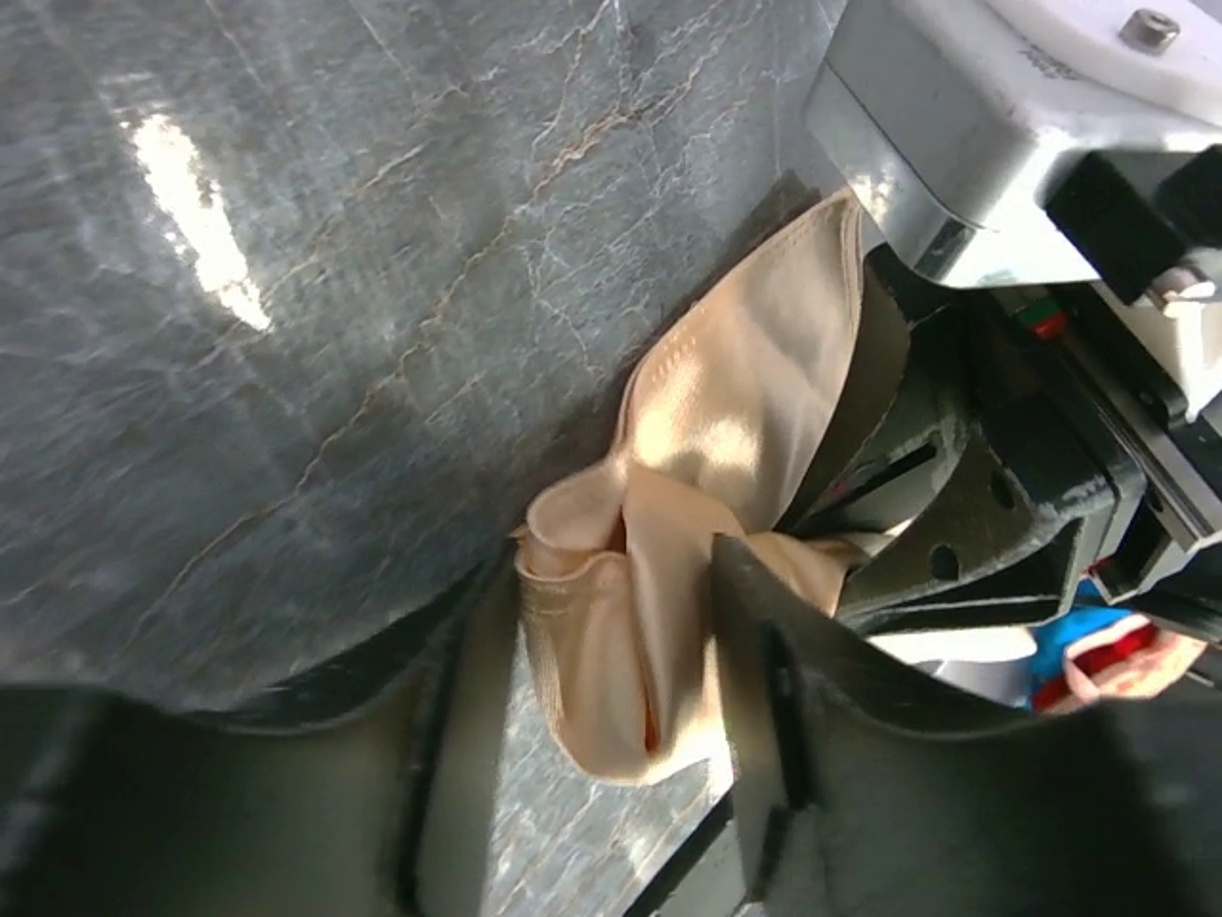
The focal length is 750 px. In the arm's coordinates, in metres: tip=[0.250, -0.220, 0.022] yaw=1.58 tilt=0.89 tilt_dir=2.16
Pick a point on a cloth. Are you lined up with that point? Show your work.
Cloth: at (728, 405)
Spot straight below the gripper: (613, 554)
Error right in the image ≈ 0.043 m
Error up in the image ≈ 0.019 m
Image right, in the arm's axes = (cos(yaw), sin(yaw)) = (cos(1.58), sin(1.58)) = (-0.009, 1.000)
Image up, in the arm's axes = (-sin(yaw), cos(yaw)) = (-1.000, -0.009)
Move = error right × image right + error up × image up = 0.043 × (-0.009, 1.000) + 0.019 × (-1.000, -0.009) = (-0.019, 0.043) m
Goal = tip + move = (0.250, -0.220) + (-0.019, 0.043) = (0.231, -0.177) m
Length of the move = √((-0.019)² + 0.043²) = 0.047 m
Lined up (within 0.02 m)? 0.047 ≥ 0.02, so no
